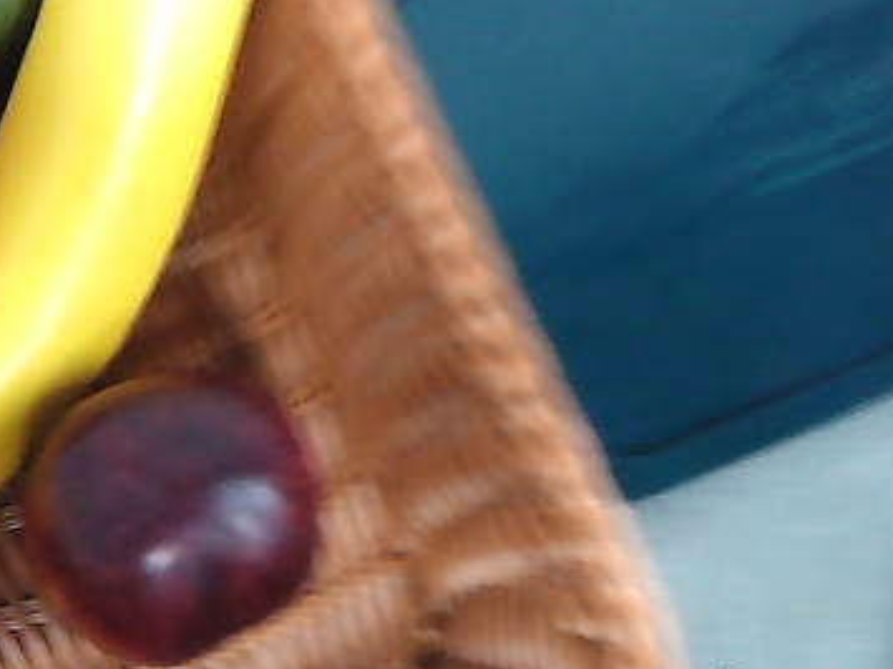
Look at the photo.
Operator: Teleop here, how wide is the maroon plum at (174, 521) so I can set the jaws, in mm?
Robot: 59 mm or so.
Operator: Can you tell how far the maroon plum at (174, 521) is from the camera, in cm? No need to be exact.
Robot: I'd say 21 cm.
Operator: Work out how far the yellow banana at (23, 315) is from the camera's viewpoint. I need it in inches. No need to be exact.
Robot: The depth is 9 in.
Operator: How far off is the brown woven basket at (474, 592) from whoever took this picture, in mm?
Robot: Roughly 260 mm.
